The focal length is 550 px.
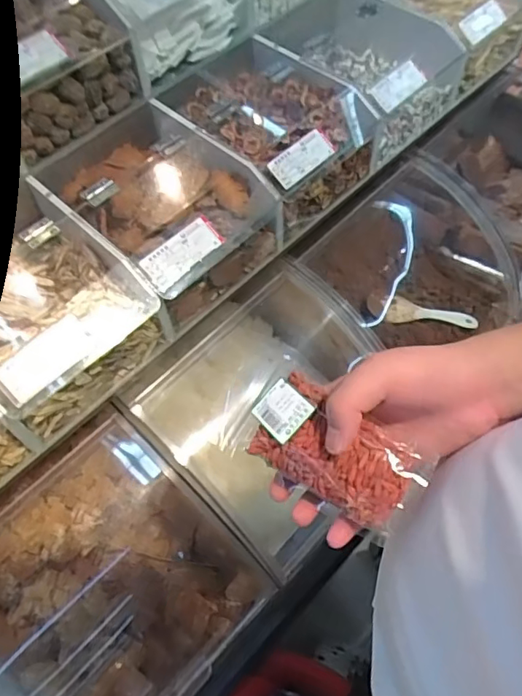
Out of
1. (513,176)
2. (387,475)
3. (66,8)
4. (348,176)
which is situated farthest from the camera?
(513,176)

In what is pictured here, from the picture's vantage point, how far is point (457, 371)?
1.161ft

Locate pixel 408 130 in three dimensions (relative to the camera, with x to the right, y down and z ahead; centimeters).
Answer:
(22.5, -33.2, 84.5)

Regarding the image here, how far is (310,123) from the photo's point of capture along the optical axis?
0.749m

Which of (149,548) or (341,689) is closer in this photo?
(149,548)

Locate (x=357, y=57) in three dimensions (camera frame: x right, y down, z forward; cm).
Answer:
(16.3, -49.0, 93.4)

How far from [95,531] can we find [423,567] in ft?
1.680

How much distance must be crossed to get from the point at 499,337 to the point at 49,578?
1.976 ft

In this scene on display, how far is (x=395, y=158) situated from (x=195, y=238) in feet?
1.348

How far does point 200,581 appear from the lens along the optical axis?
0.738 meters

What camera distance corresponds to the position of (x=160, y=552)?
0.732 m

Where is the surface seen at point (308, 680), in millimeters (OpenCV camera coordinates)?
(91, 639, 1066)

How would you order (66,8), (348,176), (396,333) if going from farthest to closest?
(396,333)
(348,176)
(66,8)

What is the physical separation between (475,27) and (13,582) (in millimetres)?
981

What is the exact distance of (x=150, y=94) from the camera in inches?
29.38

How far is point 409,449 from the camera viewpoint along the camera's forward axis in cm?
36.3

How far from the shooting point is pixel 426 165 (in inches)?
36.63

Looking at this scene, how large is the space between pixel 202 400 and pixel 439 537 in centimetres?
64.9

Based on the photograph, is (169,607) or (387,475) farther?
(169,607)

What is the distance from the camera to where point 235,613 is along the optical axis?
0.742m

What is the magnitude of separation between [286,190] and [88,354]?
12.07 inches

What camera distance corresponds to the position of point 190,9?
73.3 centimetres
